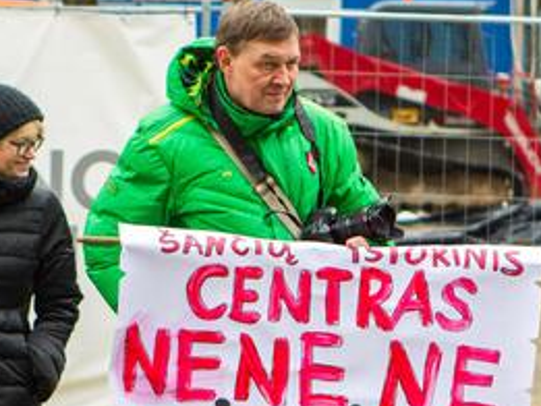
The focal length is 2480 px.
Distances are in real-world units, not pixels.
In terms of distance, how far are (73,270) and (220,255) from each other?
61 cm

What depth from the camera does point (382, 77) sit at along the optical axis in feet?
41.1

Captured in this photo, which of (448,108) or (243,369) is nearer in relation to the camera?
(243,369)

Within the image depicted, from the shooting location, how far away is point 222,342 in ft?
20.7

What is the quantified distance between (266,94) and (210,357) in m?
0.71

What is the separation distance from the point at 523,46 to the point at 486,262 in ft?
27.5

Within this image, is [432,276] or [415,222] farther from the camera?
[415,222]

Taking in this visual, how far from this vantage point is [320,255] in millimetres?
6276

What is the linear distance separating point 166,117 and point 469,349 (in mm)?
988

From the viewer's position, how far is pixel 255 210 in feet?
20.6

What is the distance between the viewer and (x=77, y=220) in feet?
35.6

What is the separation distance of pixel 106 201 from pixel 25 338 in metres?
0.46

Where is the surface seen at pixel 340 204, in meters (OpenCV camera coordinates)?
(0.18, 0.00, 6.45)

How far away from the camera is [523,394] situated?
6.41m

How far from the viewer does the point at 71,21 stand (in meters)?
11.0

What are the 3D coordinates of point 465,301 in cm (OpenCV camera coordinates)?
(50, 25, 638)

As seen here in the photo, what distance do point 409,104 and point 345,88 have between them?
970mm

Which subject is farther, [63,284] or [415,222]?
[415,222]

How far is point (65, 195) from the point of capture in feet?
35.7

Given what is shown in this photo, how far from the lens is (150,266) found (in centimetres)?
621

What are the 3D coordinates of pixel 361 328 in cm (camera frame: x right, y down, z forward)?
(23, 32, 636)
